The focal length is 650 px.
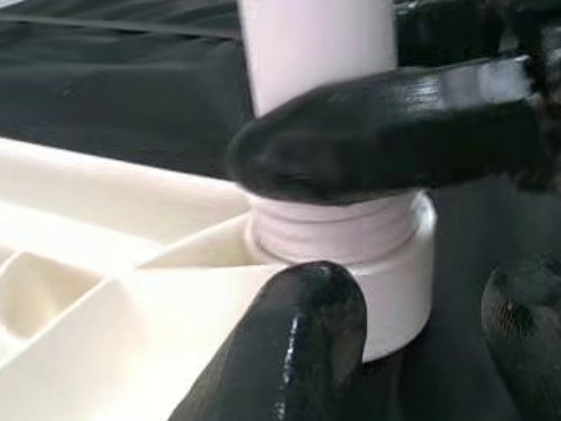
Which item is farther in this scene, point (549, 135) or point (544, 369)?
point (549, 135)

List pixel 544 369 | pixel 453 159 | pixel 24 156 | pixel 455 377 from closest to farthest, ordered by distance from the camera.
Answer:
pixel 544 369 → pixel 453 159 → pixel 455 377 → pixel 24 156

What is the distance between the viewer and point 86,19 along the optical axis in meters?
0.543

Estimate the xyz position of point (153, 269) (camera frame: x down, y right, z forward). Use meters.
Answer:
(0.014, -0.029, 0.153)

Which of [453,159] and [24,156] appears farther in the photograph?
[24,156]

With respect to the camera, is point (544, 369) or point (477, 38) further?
point (477, 38)

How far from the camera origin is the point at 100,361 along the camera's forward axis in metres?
0.142

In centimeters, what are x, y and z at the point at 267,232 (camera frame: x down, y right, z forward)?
(0.6, -0.3, 15.9)

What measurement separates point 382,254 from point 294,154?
36 millimetres

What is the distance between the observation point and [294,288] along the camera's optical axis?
0.289ft

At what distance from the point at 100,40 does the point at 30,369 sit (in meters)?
0.398

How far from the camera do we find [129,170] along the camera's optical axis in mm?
211

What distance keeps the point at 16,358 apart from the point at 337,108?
7.9 centimetres

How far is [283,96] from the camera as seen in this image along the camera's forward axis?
0.148 metres

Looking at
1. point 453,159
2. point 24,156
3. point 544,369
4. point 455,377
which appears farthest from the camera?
point 24,156

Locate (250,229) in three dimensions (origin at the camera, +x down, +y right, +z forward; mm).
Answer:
(5, -7, 168)

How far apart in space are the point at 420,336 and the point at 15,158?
0.498 ft

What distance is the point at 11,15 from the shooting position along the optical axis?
58.7 cm

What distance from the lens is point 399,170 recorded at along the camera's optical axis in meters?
0.129

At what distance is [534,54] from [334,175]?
0.047m

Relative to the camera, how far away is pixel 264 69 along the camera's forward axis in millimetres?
149

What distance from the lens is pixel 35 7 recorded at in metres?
0.604
